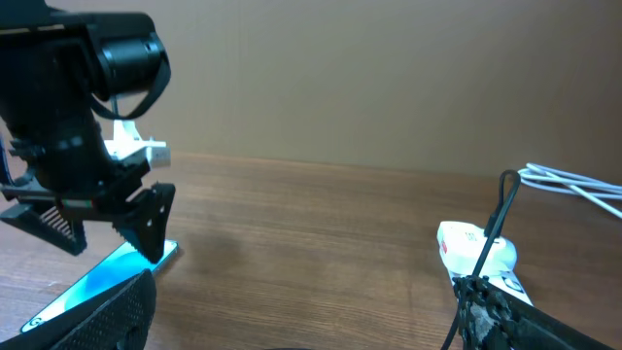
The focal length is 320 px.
Work out how far the phone near x=123, y=262 is from the camera's viewpoint. Answer in millimeters.

354

Say whether the arm needs to shift left or right to align with the phone near x=123, y=262.

left

